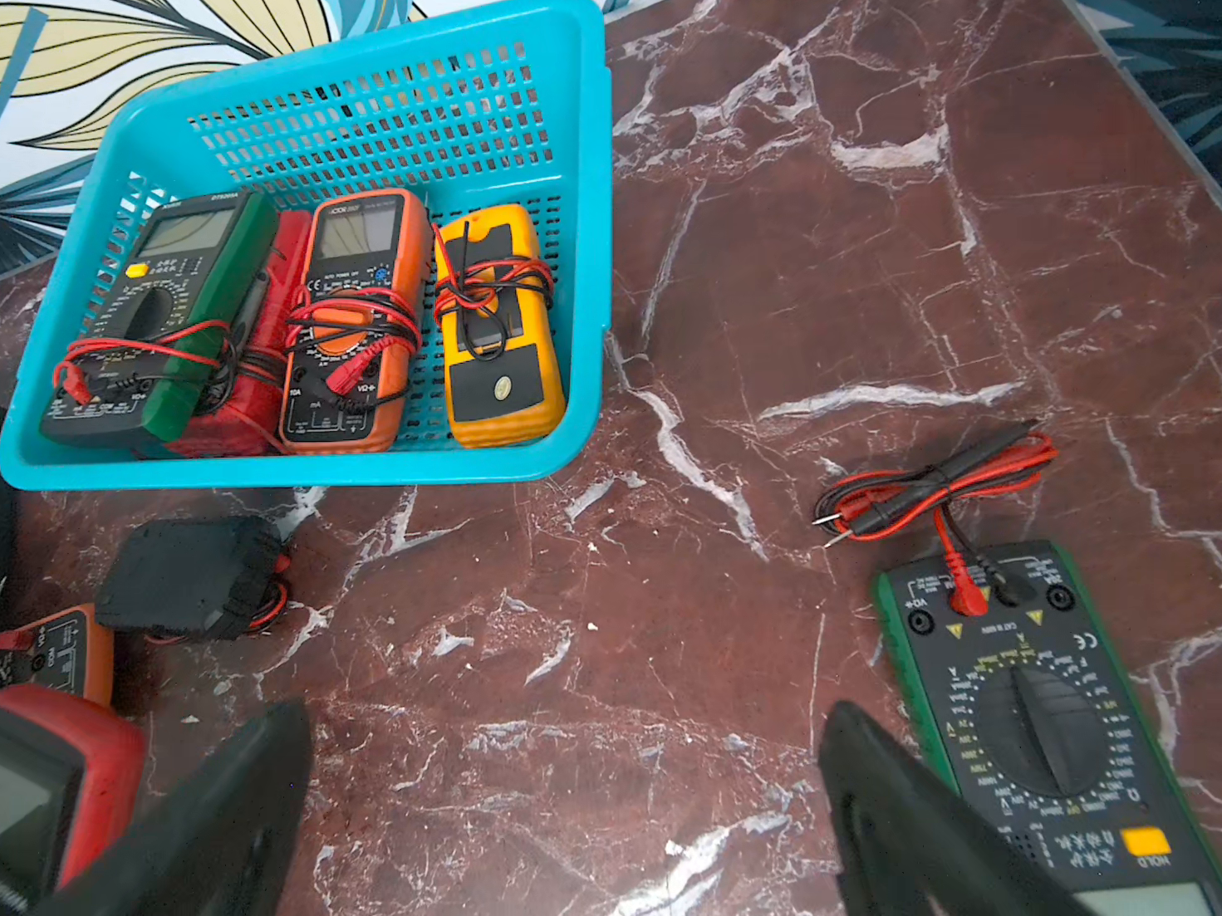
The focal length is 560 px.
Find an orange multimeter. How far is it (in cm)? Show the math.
Location: (355, 315)
Opposite edges: (290, 314), (419, 329)
Apparent size = √((419 - 290)² + (329 - 314)²) = 130 px
Actual size ≈ 8.4 cm
Distance = focal length · actual size / apparent size = 560 · 8.4 / 130 = 36.2 cm
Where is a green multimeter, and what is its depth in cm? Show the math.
Location: (200, 249)
Opposite edges: (99, 446), (225, 193)
Apparent size = √((225 - 99)² + (446 - 193)²) = 283 px
Actual size ≈ 16.8 cm
Distance = focal length · actual size / apparent size = 560 · 16.8 / 283 = 33.2 cm
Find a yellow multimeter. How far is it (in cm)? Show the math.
Location: (494, 277)
Opposite edges: (442, 332), (548, 320)
Apparent size = √((548 - 442)² + (332 - 320)²) = 107 px
Actual size ≈ 6.7 cm
Distance = focal length · actual size / apparent size = 560 · 6.7 / 107 = 35.1 cm
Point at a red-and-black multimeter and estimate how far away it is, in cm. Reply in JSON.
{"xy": [46, 755], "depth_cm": 23.5}
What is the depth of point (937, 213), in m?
0.33
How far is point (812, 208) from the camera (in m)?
0.35
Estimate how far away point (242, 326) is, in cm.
34.9
